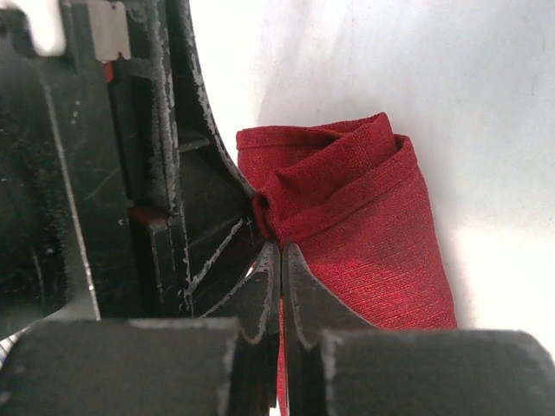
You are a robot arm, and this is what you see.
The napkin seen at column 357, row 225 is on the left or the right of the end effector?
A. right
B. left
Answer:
A
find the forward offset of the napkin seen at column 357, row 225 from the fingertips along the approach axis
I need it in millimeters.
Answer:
6 mm
